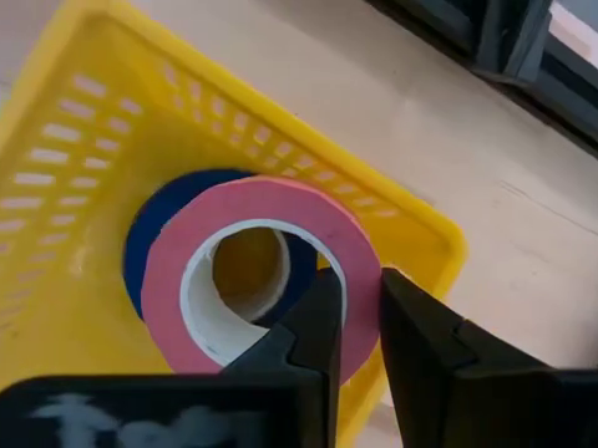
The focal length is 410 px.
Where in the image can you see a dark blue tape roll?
(160, 220)

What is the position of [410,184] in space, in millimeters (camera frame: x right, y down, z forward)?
(47, -16, 167)

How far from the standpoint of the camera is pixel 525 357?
0.061m

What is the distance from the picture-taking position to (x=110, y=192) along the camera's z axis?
143 mm

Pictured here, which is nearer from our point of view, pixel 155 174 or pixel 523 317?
pixel 155 174

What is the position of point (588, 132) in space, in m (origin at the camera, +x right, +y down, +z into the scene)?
(0.119, -0.038, 0.157)

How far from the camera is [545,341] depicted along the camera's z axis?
0.192 metres

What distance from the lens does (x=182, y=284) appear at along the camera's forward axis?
0.105 m

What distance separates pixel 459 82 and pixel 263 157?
8.8cm

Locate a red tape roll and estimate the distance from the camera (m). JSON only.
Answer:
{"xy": [258, 276], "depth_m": 0.152}

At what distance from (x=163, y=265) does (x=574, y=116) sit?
158 millimetres

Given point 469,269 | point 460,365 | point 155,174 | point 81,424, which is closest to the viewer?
point 81,424

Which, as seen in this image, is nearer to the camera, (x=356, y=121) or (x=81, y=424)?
(x=81, y=424)

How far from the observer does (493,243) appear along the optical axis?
17.8cm

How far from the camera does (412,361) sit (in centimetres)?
7.5

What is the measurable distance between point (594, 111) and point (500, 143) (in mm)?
36

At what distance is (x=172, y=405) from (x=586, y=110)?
17.8 centimetres

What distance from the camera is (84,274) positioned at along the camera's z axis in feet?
0.483

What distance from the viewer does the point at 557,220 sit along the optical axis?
0.597 ft
